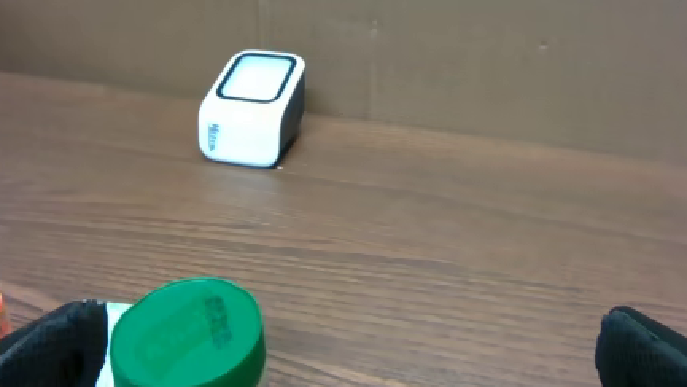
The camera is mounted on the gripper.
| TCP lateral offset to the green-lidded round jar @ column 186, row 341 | 7 cm left |
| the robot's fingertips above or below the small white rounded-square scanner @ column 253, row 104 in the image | below |
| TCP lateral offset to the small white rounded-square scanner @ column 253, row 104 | 10 cm left |
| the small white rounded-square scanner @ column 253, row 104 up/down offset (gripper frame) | 11 cm down |
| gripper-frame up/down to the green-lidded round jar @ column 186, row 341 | 10 cm down |
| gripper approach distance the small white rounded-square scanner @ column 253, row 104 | 42 cm |
